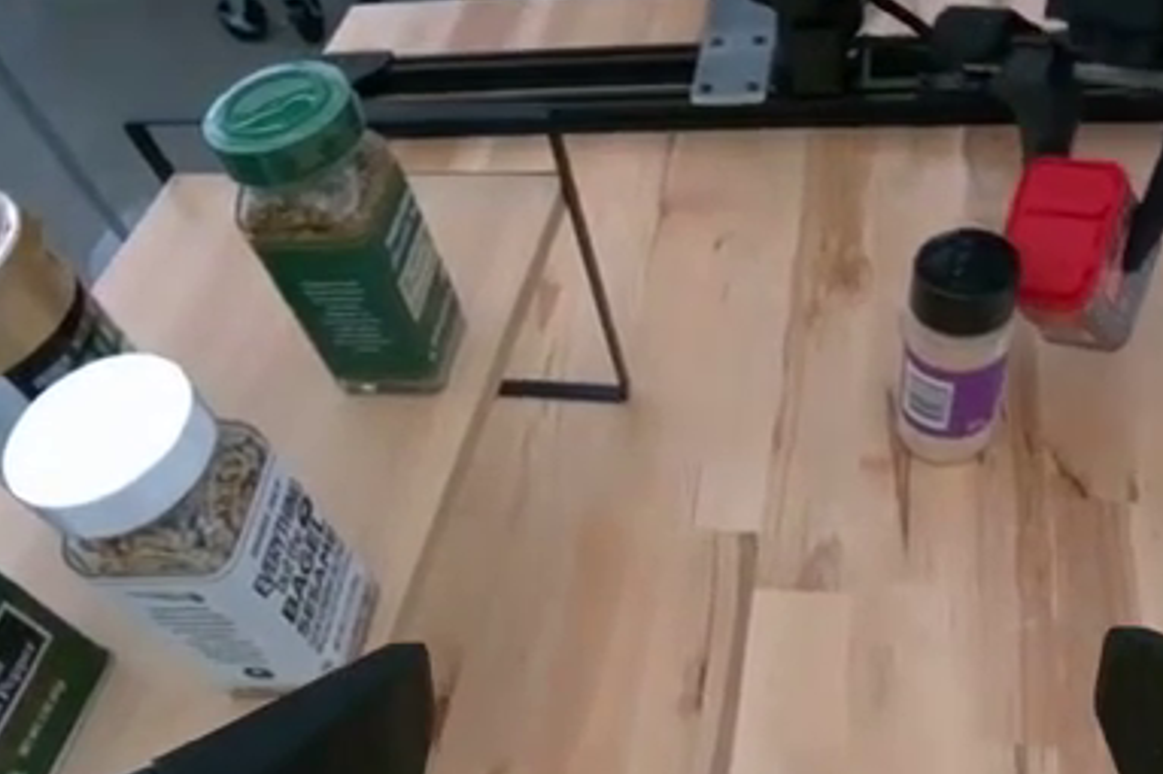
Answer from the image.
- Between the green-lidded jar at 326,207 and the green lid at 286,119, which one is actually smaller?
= green lid
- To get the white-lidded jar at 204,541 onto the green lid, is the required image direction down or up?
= up
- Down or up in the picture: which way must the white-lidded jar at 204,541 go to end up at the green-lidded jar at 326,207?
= up
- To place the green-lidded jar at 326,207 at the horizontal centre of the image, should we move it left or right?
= right
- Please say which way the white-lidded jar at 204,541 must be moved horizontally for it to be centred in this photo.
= right
